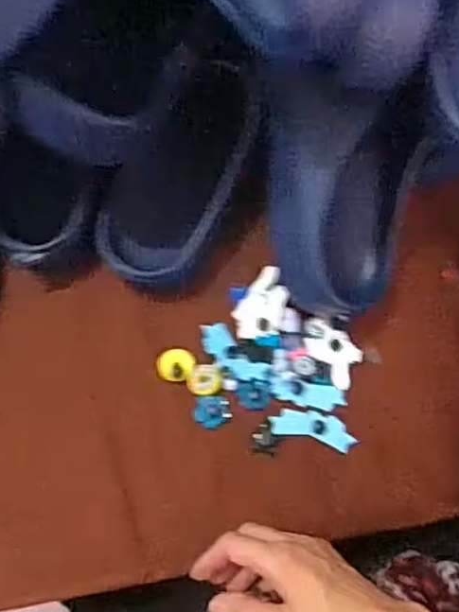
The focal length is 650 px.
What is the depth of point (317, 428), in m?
0.494
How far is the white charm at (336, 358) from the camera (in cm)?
50.3
